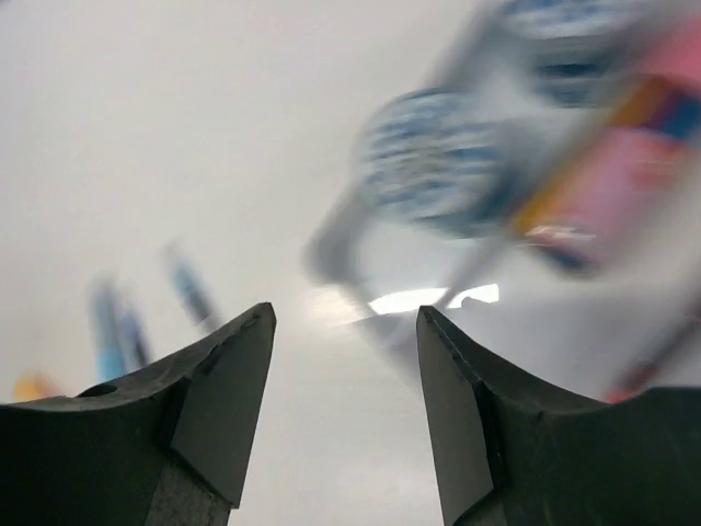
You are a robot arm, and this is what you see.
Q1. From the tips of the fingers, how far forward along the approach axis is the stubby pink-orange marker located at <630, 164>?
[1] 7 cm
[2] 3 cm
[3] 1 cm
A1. 1

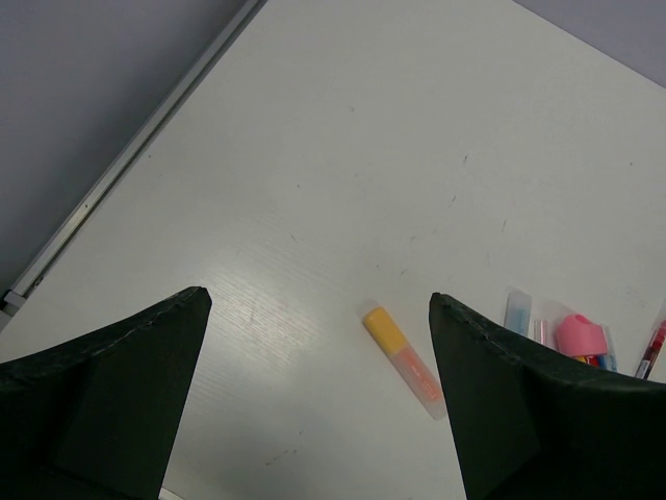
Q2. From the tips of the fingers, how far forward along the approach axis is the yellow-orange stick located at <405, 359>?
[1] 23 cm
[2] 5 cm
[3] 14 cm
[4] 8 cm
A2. 4

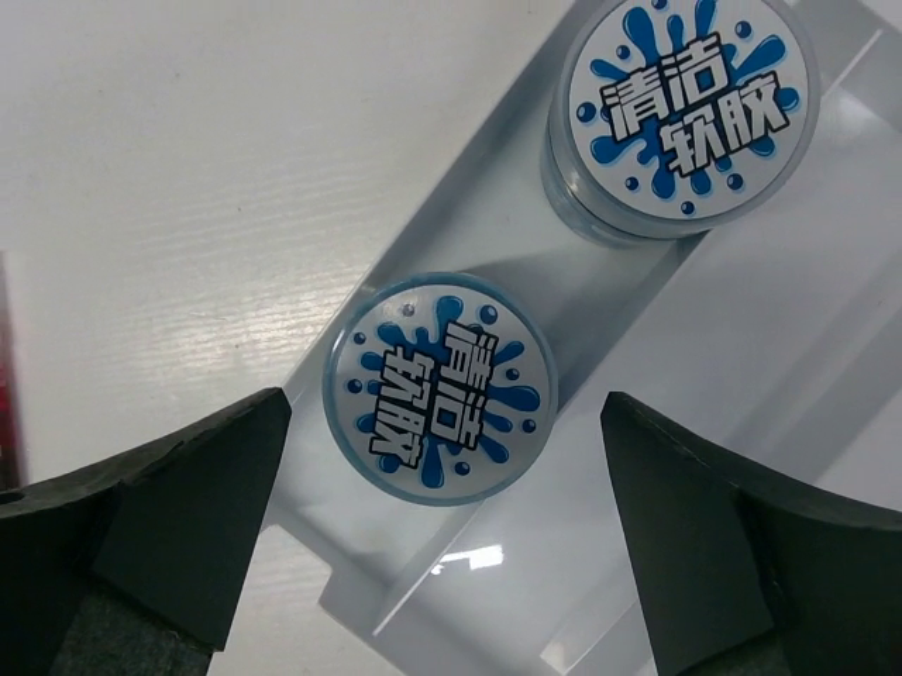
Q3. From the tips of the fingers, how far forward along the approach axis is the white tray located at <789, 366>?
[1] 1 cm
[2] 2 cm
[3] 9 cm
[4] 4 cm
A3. 4

